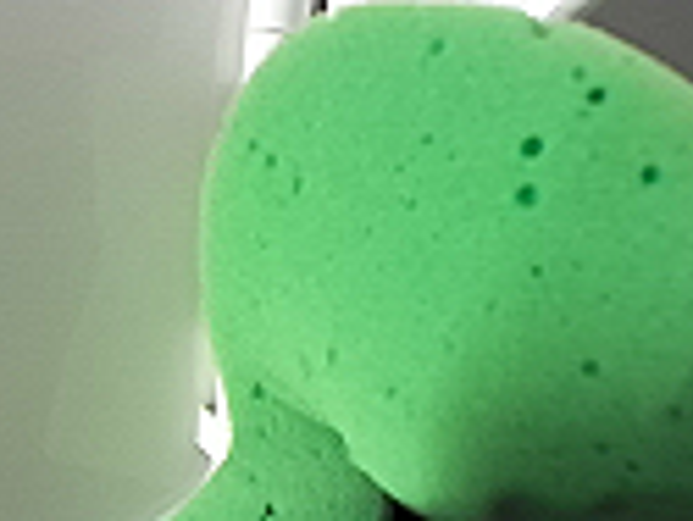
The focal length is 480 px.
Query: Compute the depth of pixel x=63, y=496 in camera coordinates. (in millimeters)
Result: 188 millimeters
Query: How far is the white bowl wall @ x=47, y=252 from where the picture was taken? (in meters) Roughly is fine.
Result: 0.16 meters
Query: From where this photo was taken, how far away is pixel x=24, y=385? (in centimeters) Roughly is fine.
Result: 17 centimeters
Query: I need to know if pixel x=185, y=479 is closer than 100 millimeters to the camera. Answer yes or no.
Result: no
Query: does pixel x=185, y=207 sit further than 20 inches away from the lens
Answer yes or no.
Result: no
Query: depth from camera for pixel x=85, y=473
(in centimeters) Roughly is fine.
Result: 19 centimeters
